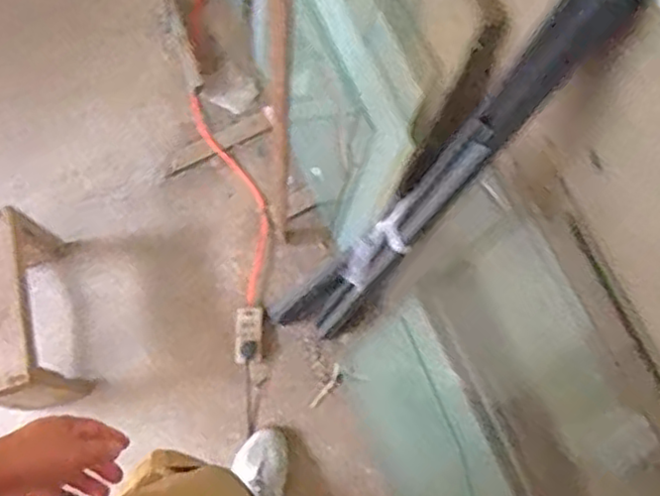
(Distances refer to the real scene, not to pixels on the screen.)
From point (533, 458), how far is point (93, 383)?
3.052 feet

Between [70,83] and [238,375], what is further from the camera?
[70,83]

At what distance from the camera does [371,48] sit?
1.07m

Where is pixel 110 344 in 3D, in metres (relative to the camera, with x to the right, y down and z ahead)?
(-0.488, 0.215, 1.514)

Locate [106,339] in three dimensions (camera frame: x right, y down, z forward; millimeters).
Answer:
(-498, 204, 1518)

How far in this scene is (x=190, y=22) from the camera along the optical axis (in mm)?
1712

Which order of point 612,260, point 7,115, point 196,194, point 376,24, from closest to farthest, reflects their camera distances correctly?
point 612,260, point 376,24, point 196,194, point 7,115

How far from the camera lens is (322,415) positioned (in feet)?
4.76

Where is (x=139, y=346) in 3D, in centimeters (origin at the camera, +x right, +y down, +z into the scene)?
(-42.3, 21.9, 151.2)

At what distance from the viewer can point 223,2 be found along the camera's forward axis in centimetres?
173.1

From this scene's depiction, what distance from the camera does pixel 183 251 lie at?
157.5cm

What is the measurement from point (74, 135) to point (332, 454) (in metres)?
1.00

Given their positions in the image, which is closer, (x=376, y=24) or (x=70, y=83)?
(x=376, y=24)

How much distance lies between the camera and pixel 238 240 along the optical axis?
1571 mm

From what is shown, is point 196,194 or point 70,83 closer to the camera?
point 196,194

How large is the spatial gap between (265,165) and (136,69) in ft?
1.41

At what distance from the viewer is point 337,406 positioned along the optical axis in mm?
1448

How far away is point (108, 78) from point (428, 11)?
1096mm

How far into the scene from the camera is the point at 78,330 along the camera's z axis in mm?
1518

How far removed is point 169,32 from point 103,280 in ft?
2.11

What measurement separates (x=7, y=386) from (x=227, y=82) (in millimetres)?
852

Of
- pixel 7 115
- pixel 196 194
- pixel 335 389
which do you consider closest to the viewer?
pixel 335 389

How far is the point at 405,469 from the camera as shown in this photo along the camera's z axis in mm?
1365
